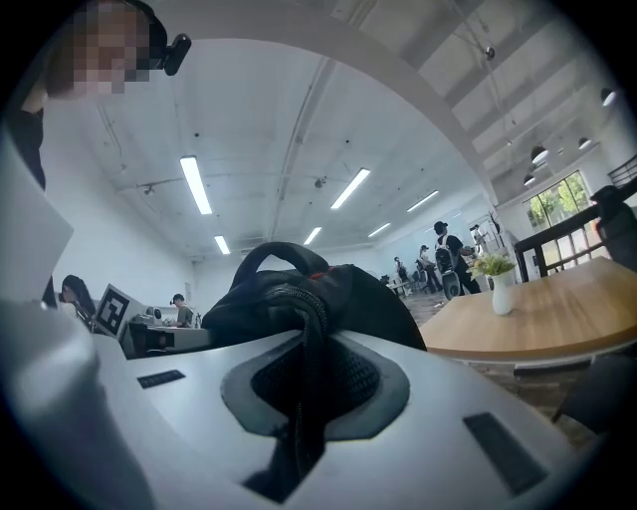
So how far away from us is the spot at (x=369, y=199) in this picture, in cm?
Around 492 cm.
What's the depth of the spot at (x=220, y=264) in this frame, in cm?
That's 486 cm.
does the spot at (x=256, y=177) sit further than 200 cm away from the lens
Yes
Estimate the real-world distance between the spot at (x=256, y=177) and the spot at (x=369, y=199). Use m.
Estimated: 3.79 m.
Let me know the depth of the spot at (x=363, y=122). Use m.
Looks like 2.14 m.
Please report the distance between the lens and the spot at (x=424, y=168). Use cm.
That's 370 cm.
